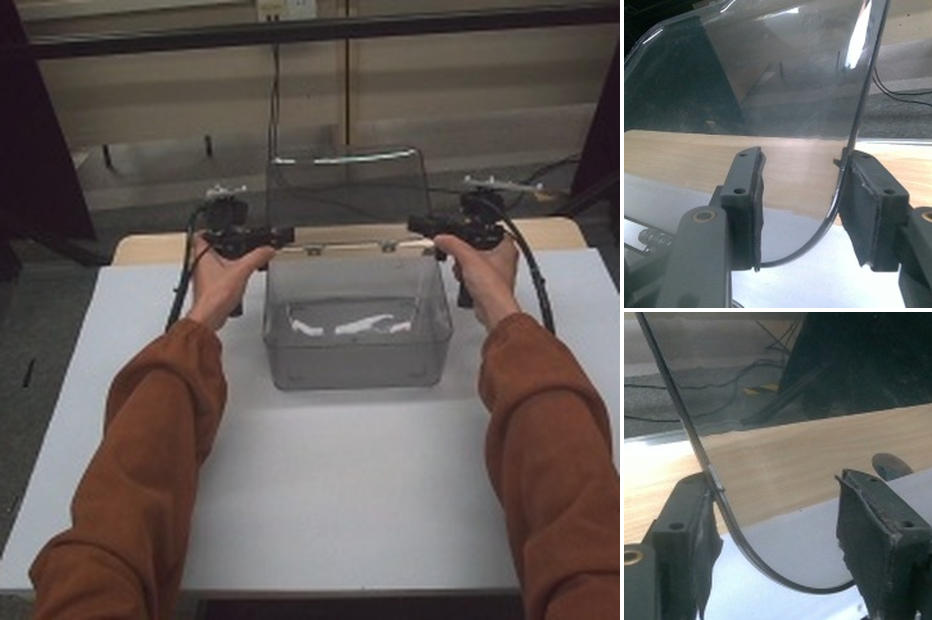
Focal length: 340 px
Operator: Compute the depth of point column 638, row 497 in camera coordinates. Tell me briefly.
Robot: Approximately 22.2 centimetres.
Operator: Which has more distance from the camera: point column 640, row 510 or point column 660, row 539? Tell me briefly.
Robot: Point column 640, row 510 is further away.
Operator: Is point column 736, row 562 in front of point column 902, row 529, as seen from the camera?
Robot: No.
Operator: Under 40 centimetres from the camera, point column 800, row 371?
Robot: Yes.
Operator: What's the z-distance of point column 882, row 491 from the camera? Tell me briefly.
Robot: It's 8.9 centimetres away.
